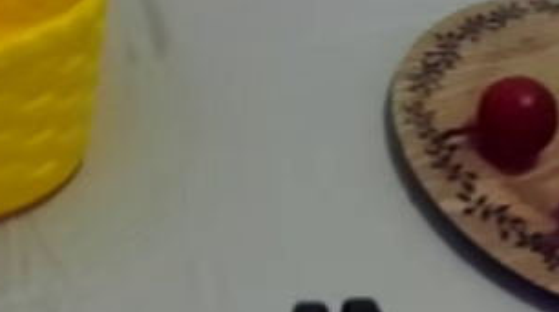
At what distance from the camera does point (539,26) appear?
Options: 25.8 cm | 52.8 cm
52.8 cm
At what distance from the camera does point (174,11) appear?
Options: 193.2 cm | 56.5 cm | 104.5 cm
56.5 cm
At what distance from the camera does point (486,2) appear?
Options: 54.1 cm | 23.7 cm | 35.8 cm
54.1 cm
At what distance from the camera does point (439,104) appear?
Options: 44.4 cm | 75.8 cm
44.4 cm
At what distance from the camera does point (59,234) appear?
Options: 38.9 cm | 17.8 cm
38.9 cm
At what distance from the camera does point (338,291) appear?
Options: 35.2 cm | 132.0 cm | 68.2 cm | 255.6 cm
35.2 cm
